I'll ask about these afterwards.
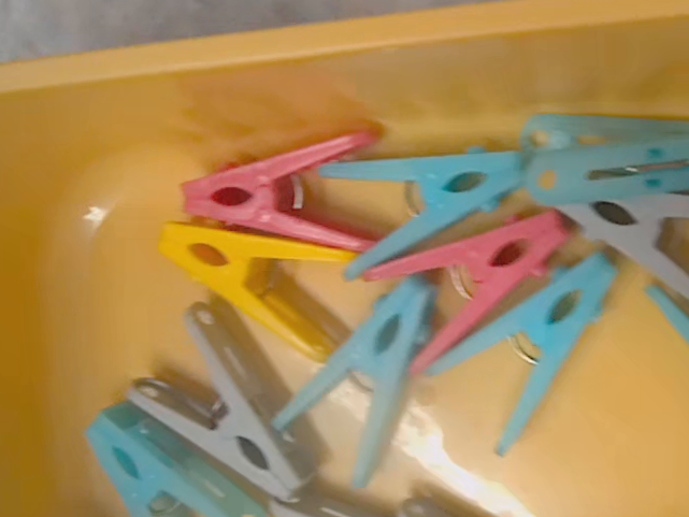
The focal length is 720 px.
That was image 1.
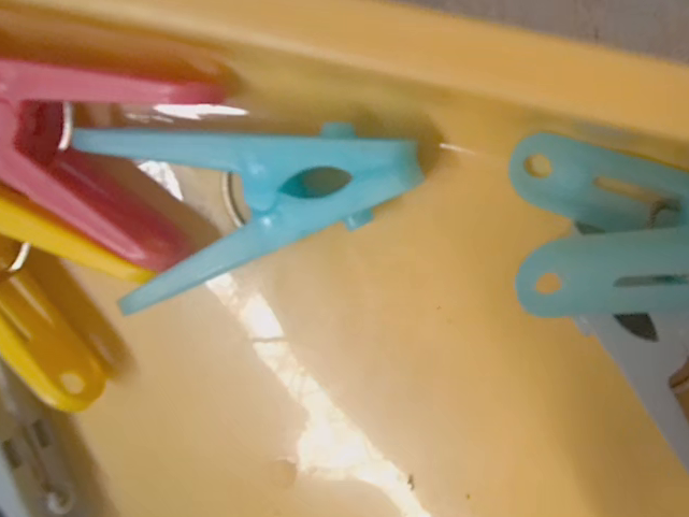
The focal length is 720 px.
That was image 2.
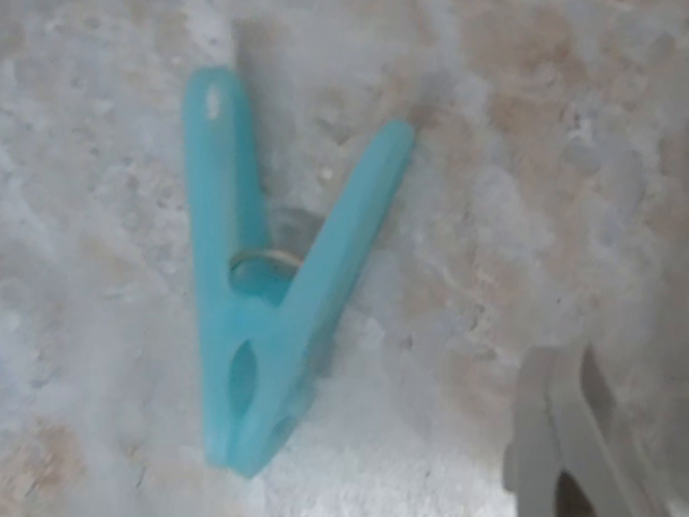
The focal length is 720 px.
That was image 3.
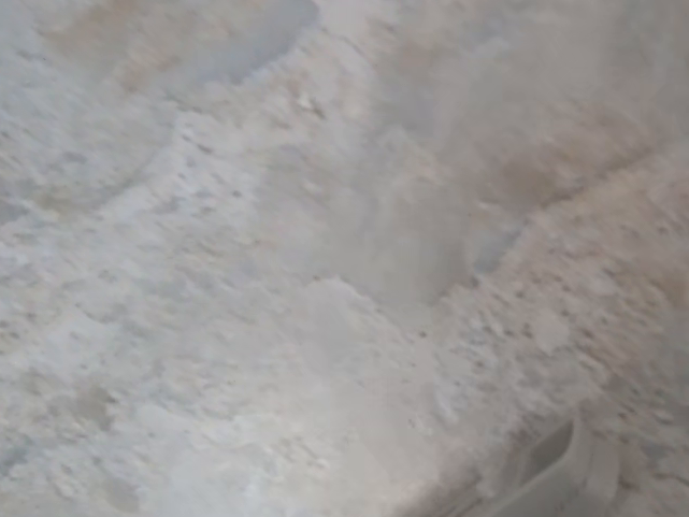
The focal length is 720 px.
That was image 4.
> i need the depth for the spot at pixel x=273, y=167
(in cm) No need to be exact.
10
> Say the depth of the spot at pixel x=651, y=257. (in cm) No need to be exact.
9
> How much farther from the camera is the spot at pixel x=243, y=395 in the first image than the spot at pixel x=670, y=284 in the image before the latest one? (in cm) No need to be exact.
12
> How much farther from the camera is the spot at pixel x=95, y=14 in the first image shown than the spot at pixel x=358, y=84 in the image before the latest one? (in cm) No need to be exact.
14
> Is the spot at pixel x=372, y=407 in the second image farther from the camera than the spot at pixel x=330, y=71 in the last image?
Yes.
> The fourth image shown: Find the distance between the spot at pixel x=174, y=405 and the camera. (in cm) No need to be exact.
12
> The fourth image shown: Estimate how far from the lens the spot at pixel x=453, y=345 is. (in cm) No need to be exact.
10
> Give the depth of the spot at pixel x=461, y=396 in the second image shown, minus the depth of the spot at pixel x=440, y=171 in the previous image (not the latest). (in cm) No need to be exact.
3
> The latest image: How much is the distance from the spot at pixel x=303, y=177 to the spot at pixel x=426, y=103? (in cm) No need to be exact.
2
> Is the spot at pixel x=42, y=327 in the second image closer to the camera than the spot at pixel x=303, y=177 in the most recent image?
No.
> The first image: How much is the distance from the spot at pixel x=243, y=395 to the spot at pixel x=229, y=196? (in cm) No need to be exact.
5
